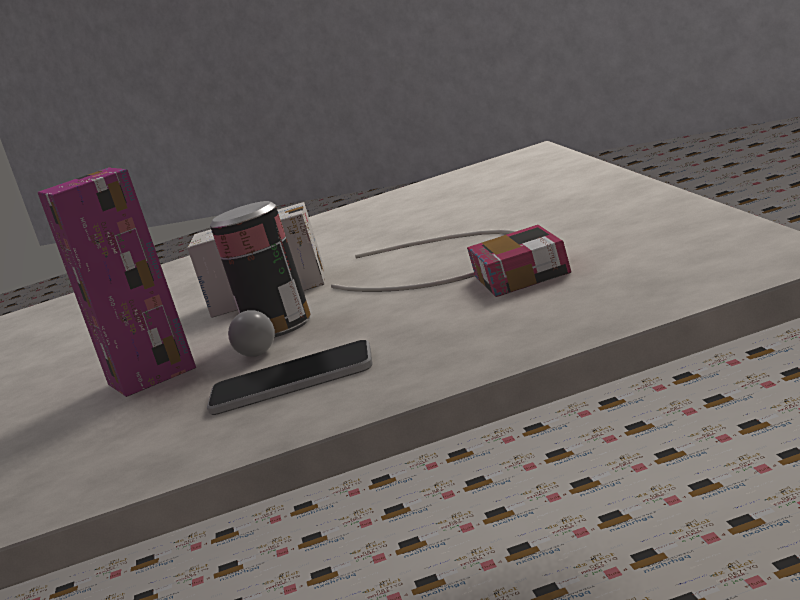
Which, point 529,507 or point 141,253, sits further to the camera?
point 529,507

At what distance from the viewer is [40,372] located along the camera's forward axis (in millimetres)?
1423

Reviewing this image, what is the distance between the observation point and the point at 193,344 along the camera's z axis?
1348 mm

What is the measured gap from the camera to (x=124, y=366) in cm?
122.8

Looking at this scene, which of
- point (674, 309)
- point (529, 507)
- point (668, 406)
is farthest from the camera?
point (668, 406)

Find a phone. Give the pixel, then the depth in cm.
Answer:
[290, 377], 111.4 cm

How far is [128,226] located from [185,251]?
4.243 meters

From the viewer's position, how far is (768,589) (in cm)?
177.6

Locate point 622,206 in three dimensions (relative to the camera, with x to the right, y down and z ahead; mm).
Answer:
(231, -97, 1383)

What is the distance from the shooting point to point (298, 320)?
128.5cm

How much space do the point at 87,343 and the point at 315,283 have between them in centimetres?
27.4

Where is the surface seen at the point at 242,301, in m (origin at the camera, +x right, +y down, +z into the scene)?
(-0.151, 0.001, 1.278)

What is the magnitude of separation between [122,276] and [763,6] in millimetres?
3659

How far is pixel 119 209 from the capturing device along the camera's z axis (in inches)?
47.64

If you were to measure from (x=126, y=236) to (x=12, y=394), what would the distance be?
26.2 centimetres

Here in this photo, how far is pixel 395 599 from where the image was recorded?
80.76 inches

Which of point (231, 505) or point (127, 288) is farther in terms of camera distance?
point (127, 288)

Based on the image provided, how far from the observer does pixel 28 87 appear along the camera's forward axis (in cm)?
635.9
